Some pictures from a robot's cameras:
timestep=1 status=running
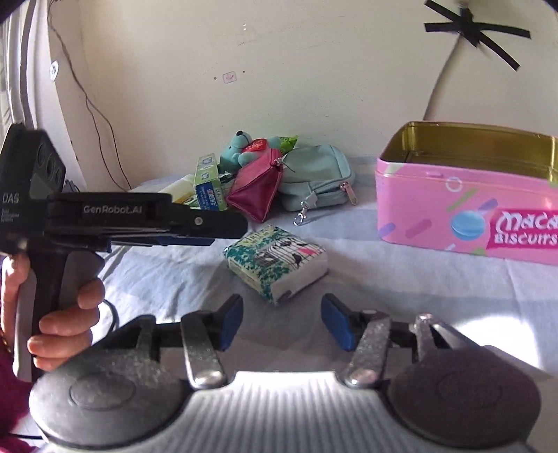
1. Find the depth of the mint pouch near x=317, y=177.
30.2 centimeters
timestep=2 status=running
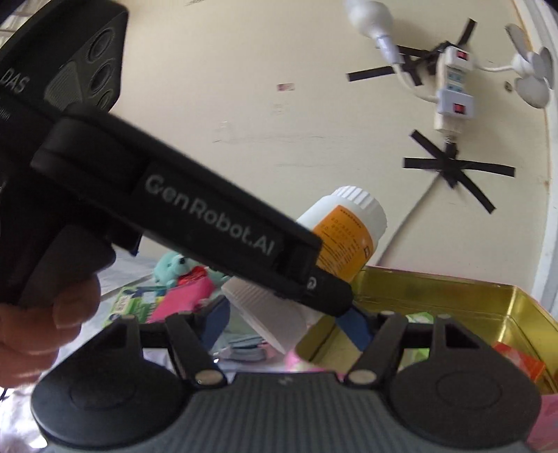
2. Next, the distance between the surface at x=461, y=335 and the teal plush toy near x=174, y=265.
38.5 centimeters
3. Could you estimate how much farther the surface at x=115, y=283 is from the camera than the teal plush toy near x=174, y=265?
5.9 centimeters
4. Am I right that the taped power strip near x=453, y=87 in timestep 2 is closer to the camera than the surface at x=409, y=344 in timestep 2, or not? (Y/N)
N
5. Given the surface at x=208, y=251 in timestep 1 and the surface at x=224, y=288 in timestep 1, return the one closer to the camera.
the surface at x=224, y=288 in timestep 1
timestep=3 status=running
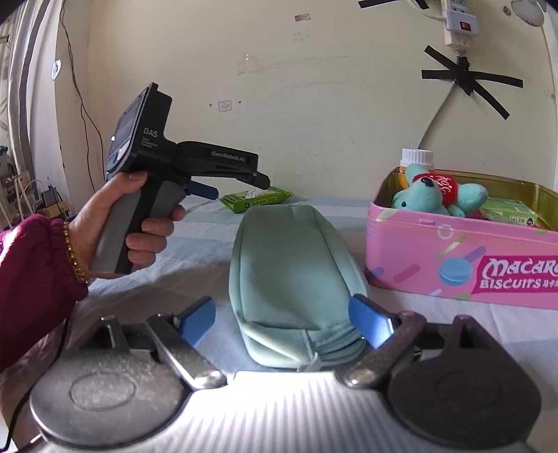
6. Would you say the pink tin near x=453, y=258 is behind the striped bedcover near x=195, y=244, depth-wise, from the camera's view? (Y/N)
N
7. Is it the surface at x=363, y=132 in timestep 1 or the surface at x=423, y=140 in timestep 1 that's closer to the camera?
the surface at x=423, y=140 in timestep 1
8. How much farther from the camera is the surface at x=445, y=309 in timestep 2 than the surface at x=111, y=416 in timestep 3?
34.5 centimeters
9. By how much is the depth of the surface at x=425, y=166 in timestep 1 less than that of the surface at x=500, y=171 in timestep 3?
21.5 centimeters
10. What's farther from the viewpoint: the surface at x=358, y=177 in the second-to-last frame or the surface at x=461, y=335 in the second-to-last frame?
the surface at x=358, y=177 in the second-to-last frame
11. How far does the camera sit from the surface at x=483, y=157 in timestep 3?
38.6 centimeters
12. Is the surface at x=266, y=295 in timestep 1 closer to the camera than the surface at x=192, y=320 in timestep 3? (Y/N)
N
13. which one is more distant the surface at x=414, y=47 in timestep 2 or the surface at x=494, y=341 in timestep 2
the surface at x=414, y=47 in timestep 2
